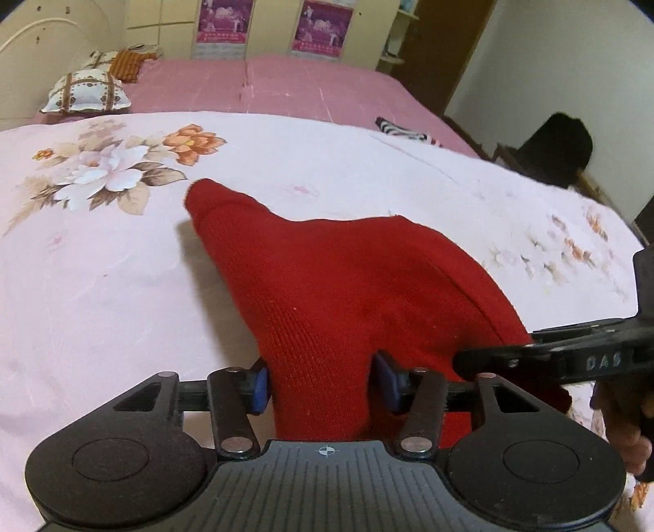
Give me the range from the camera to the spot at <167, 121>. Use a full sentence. The camera is separated from the spot at <167, 121> by 30.1 centimeters.
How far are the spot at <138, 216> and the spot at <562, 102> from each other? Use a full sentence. In the real scene, the spot at <138, 216> and the spot at <562, 102> are separated by 296.6 centimeters, point to point.
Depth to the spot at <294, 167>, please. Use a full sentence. The range from the camera to the spot at <294, 167> is 29.9 centimeters.
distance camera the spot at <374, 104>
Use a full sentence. The range from the camera to the spot at <374, 104> is 115.8 centimeters.
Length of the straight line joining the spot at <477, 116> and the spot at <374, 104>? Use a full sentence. The spot at <477, 116> and the spot at <374, 104> are 230.6 centimeters apart.
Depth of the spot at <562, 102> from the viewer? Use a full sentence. Relative to the camera, the spot at <562, 102> sits at a depth of 165.5 centimeters.
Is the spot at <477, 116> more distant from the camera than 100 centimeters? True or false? True.
